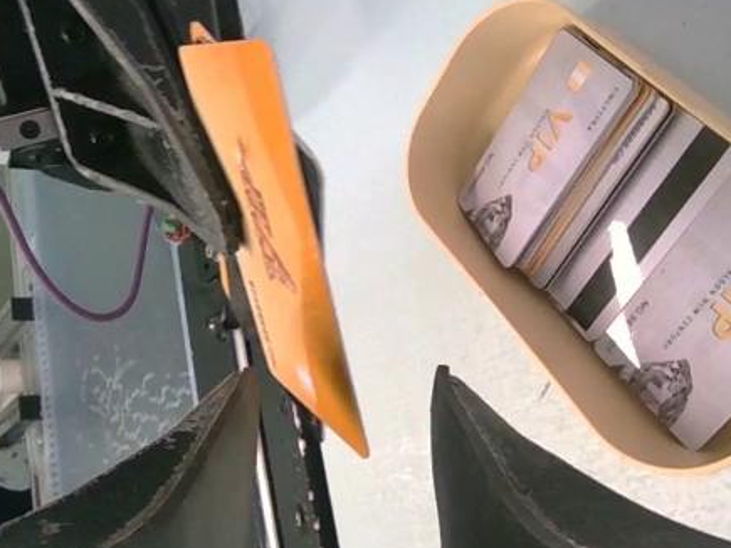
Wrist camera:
Query: Please compute the straight-line distance between the surface at (478, 227) and the surface at (330, 328). Measure in inches.
Result: 7.1
Query: The surface at (22, 194) vs the surface at (118, 411): is the first one nearer the camera?
Result: no
Query: Kindly provide the distance between the surface at (674, 69) and the surface at (22, 194). Measure in inches.
Result: 34.0
Query: Is the distance from the camera to the surface at (674, 69) greater than the distance to the surface at (330, 328)?
Result: yes
Query: camera distance: the surface at (478, 227) less than the surface at (96, 278)?
Result: yes
Query: So how far away from us is the surface at (172, 360) in this picture, in inches?
Result: 22.7
